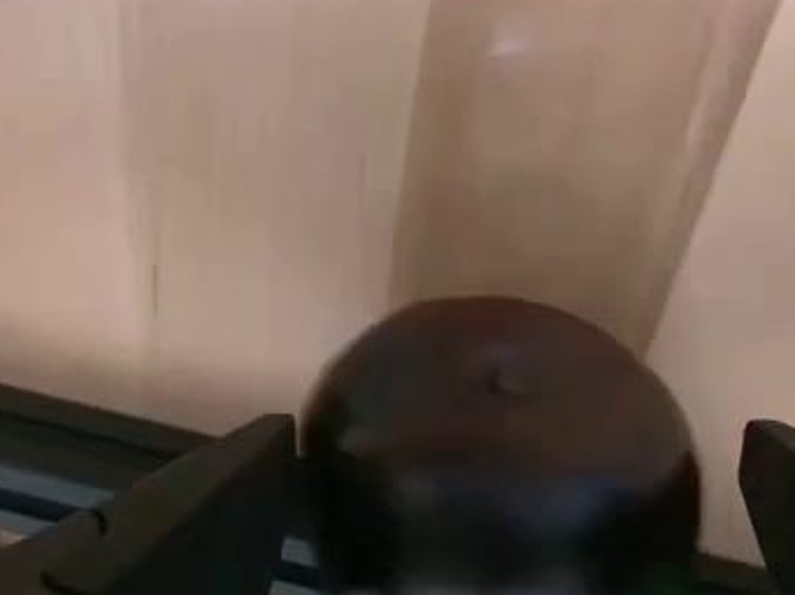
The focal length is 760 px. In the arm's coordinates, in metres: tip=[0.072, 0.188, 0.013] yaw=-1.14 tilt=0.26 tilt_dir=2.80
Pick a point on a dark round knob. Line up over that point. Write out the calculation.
Dark round knob: at (496, 477)
Going straight down, the gripper lands at: (533, 444)
Gap right in the image: about -0.003 m
Gap up in the image: about 0.005 m, ignoring height (the point only appears below the landing spot because of the viewpoint)
Image right, in the arm's axes = (cos(yaw), sin(yaw)) = (cos(-1.14), sin(-1.14)) = (0.418, -0.909)
Image up, in the arm's axes = (-sin(yaw), cos(yaw)) = (0.909, 0.418)
Move = gap right * image right + gap up * image up = -0.003 * (0.418, -0.909) + 0.005 * (0.909, 0.418) = (0.003, 0.005) m
Target = tip + move = (0.072, 0.188) + (0.003, 0.005) = (0.075, 0.193) m
Distance to move = sqrt(0.003^2 + 0.005^2) = 0.006 m
Already lined up (within 0.02 m)? 0.006 < 0.02, so yes
